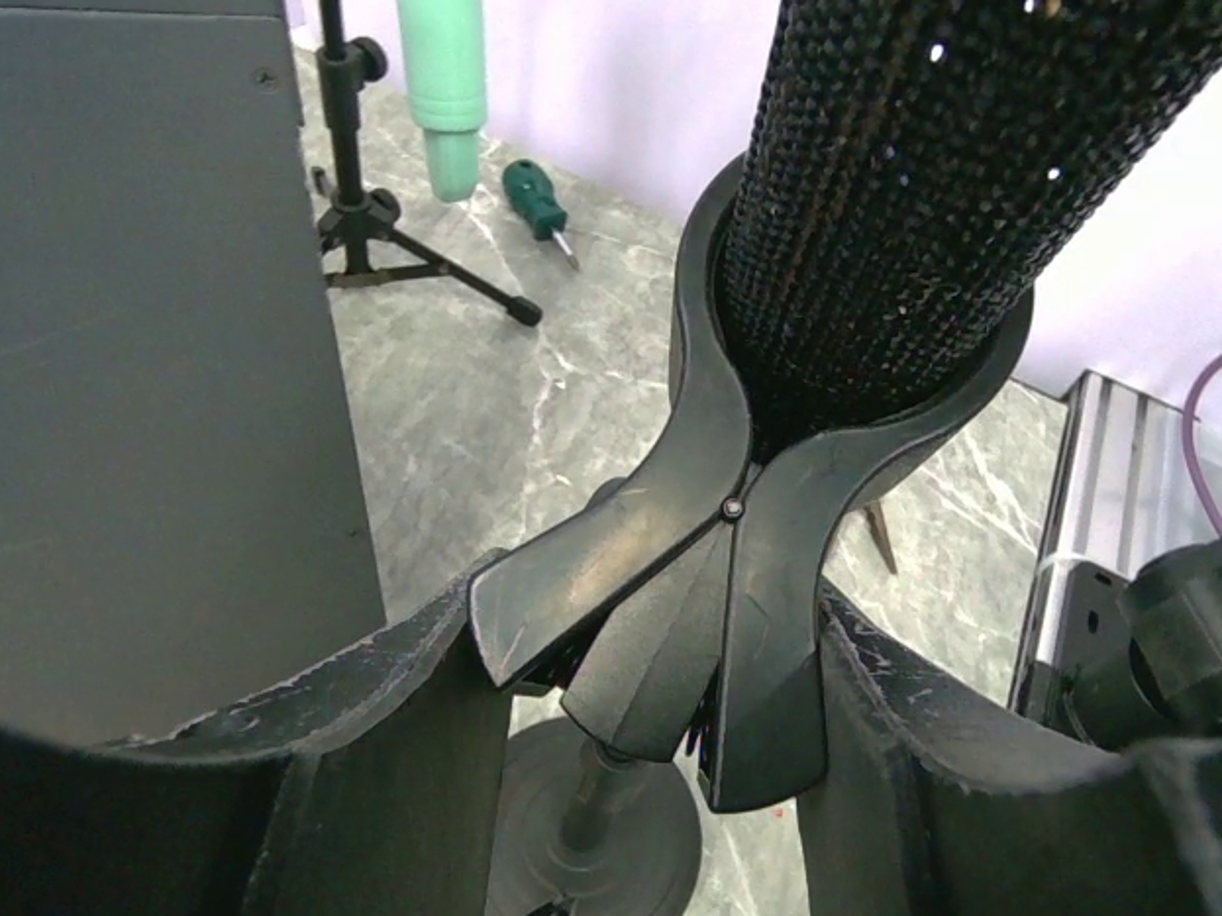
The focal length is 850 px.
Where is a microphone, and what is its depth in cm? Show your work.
Position in the image: (444, 57)
Edges: (411, 102), (485, 96)
Size in the image = √((485 − 411)² + (102 − 96)²) = 74 px
Physical size ≈ 3.0 cm
Distance = focal length × physical size ÷ size in the image = 850 × 3.0 ÷ 74 = 34.5 cm
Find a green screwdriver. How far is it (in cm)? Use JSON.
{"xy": [526, 181], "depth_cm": 60.0}
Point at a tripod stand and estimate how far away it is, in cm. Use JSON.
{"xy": [363, 214], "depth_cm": 48.9}
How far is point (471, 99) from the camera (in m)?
0.347
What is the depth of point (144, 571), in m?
0.280
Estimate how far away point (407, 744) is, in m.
0.081
